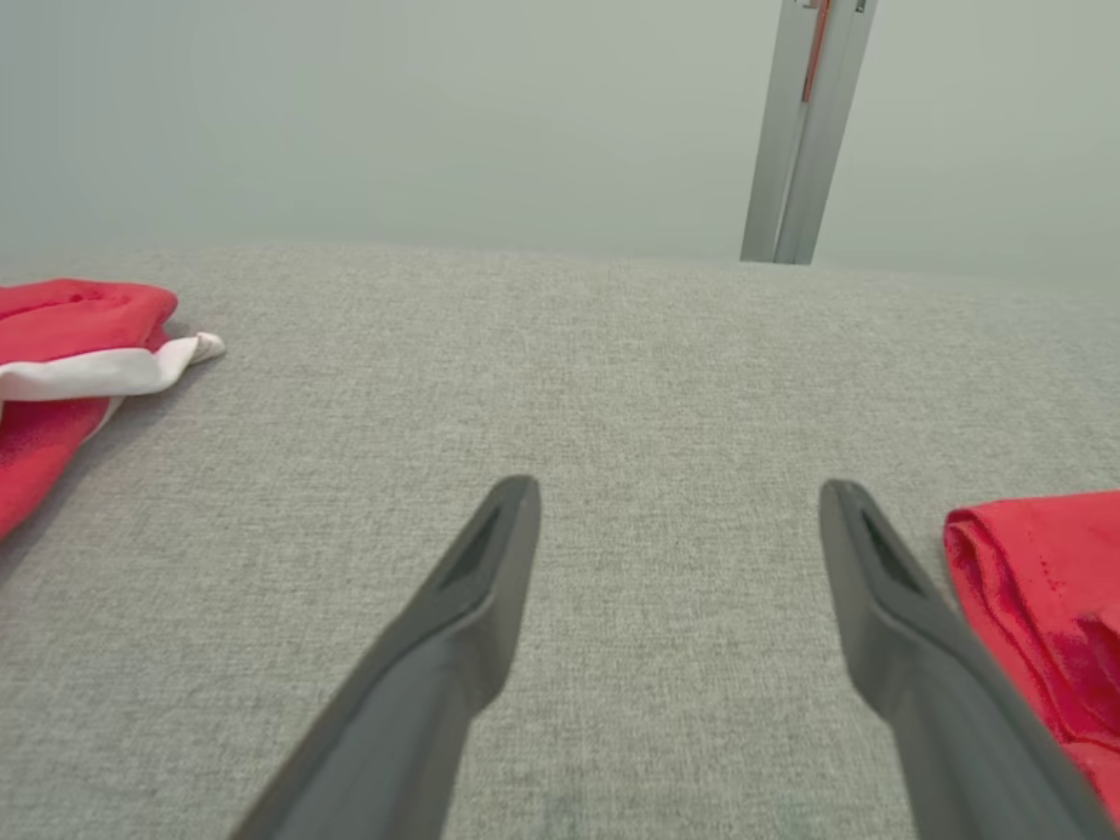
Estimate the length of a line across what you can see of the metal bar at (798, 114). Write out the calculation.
True size ≈ 7.5 cm
Opposite edges: (765, 109), (845, 122)
Size in pixels = √((845 - 765)² + (122 - 109)²) = 81 px
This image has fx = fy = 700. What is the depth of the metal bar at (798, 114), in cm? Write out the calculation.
Distance = focal length × true size / size in pixels = 700 × 7.5 / 81 = 64.8 cm
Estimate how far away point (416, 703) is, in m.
0.072
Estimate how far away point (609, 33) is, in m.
0.570
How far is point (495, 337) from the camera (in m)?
0.287
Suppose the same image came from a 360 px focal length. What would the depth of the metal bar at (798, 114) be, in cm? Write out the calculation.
Distance = focal length × true size / size in pixels = 360 × 7.5 / 81 = 33.3 cm
